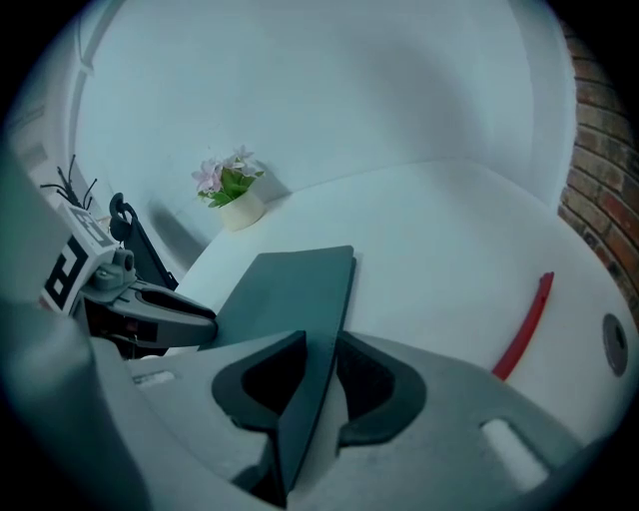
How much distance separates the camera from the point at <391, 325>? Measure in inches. Around 4.2in.
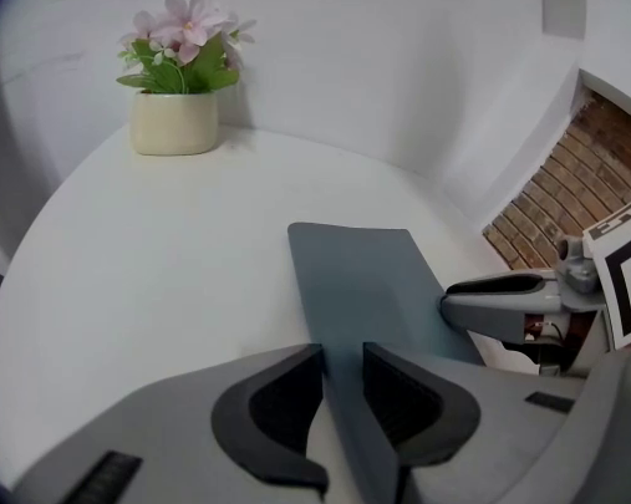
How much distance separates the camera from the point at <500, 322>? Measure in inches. Around 3.6in.
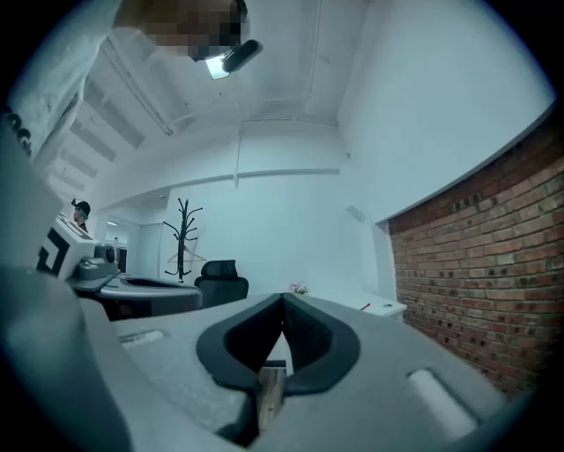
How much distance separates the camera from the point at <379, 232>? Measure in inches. Around 47.8in.
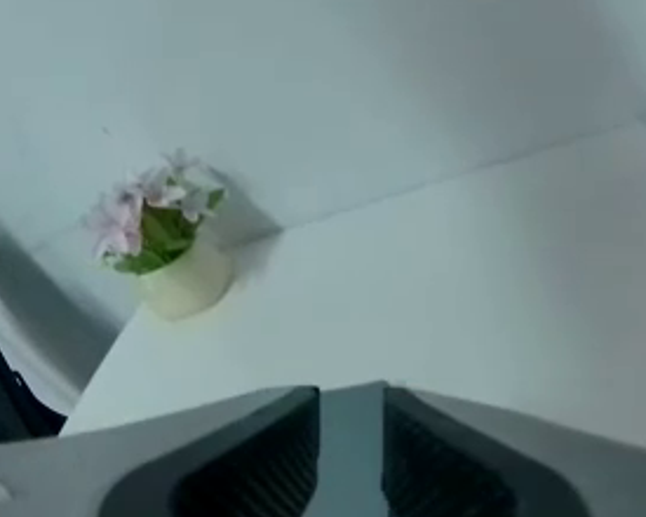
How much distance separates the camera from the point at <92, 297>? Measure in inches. Around 30.3in.
